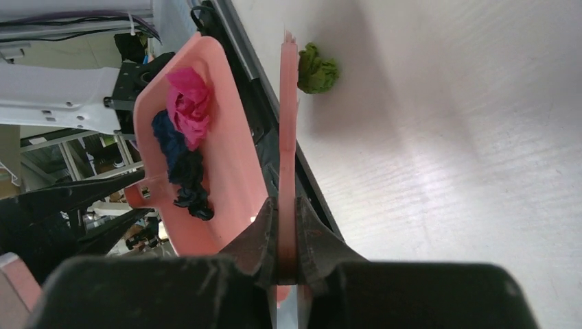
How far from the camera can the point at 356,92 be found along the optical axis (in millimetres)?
232

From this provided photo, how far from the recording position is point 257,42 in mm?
327

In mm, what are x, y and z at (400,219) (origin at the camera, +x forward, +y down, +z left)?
(238, 45, -91)

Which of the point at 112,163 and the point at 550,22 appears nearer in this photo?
the point at 550,22

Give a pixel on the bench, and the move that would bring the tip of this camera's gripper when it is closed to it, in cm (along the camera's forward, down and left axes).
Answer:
(447, 172), offset (4.1, -1.2, -10.5)

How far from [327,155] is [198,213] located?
0.13 meters

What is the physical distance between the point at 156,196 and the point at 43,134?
2718mm

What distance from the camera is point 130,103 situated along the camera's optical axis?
0.32 m

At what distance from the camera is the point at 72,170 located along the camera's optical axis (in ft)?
8.27

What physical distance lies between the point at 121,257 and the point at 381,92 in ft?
0.68

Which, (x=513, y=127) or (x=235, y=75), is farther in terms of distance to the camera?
(x=235, y=75)

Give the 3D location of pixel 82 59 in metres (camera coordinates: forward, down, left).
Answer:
(2.464, -0.876, 1.720)

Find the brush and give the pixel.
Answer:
[288, 123]

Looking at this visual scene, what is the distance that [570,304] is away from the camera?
0.16 m

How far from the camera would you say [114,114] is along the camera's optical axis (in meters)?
0.33

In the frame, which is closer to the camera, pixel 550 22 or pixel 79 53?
pixel 550 22

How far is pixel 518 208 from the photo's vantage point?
0.16 meters

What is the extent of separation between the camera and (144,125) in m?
0.23

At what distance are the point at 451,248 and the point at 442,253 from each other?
0.44 inches
